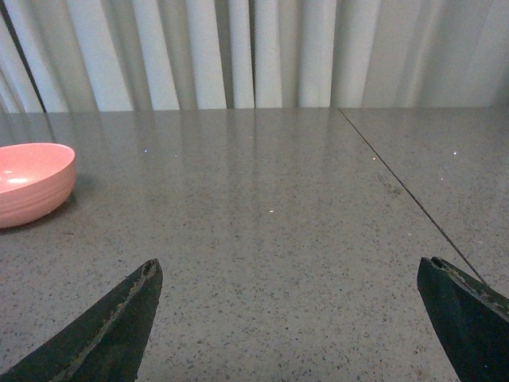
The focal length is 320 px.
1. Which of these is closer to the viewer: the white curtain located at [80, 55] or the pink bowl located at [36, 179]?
the pink bowl
